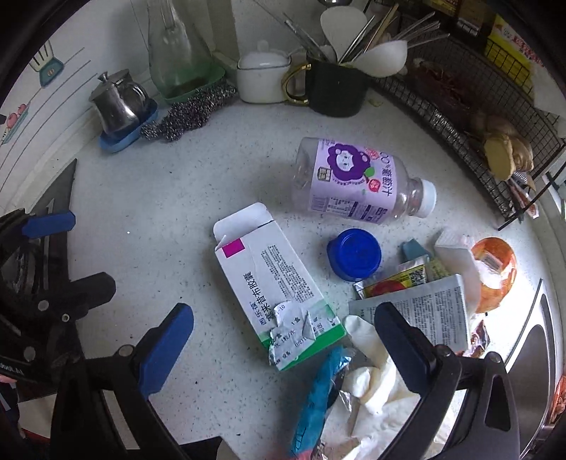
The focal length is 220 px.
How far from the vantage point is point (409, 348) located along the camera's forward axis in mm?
72

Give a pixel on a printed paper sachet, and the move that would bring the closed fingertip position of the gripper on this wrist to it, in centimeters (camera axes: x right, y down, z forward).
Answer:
(428,311), offset (11.0, 1.8, 0.4)

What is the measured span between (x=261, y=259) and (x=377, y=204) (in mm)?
102

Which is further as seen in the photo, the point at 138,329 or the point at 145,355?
the point at 138,329

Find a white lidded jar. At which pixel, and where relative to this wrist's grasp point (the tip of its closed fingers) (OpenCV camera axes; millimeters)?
[263,76], offset (-29, -253, 92)

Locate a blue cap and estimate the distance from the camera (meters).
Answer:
[354,254], 0.171 meters

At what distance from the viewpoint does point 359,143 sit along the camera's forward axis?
241 millimetres

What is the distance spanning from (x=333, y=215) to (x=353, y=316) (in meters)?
0.089

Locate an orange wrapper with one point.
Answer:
(495, 268)

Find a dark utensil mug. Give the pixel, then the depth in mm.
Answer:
(334, 90), 219 mm

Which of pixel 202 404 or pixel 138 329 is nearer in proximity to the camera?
pixel 202 404

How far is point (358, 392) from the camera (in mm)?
113

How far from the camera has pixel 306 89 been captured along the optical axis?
0.793 ft

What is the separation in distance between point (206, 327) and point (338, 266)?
12.4cm

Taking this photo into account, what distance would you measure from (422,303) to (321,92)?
10.38 inches

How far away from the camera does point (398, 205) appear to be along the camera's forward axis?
0.530 feet

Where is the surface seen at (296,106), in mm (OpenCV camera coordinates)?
(17, -196, 271)

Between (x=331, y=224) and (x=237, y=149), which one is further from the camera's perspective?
(x=237, y=149)

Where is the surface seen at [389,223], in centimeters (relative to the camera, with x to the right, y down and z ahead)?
(10.6, -1.8, 20.1)

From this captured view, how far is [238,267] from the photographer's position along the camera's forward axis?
0.531ft

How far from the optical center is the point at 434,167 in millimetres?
230

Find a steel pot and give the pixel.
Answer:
(118, 101)

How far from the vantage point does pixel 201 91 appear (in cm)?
25.1
